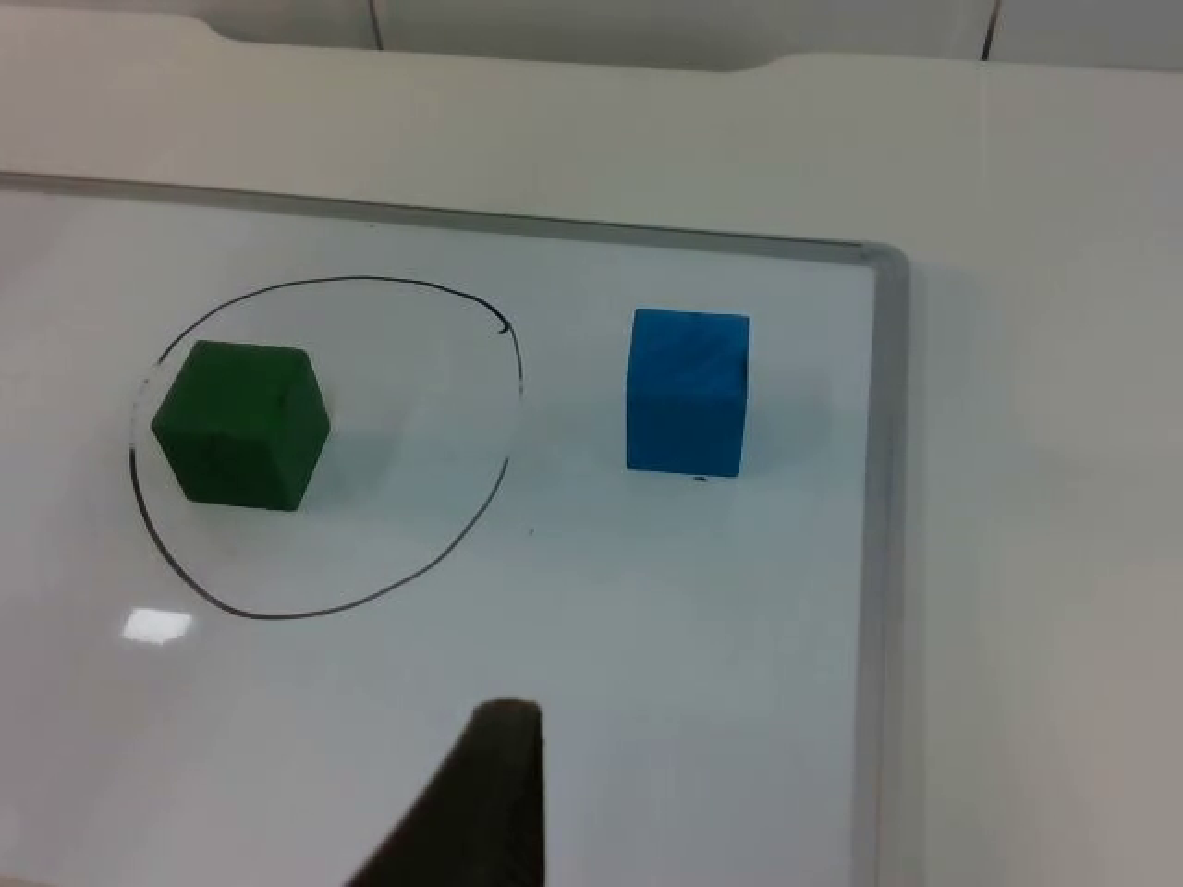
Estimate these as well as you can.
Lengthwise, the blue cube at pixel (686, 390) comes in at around 0.069 m.
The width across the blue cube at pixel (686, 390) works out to 0.048 m.
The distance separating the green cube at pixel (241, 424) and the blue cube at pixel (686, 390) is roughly 0.175 m.
